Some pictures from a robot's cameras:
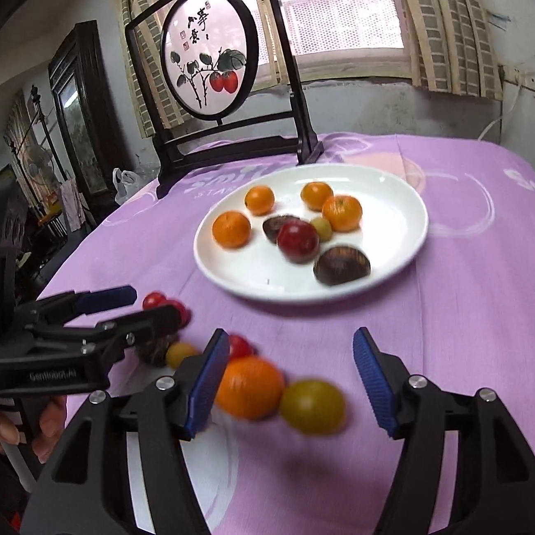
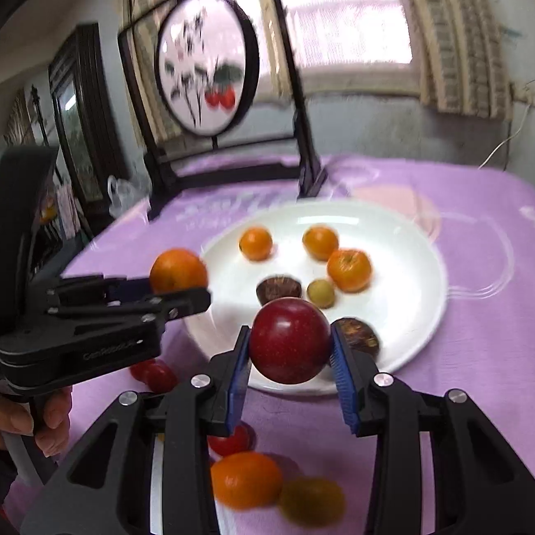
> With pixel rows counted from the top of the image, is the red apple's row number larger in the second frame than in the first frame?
yes
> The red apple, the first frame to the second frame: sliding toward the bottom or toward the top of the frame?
toward the bottom
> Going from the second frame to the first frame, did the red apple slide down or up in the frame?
up
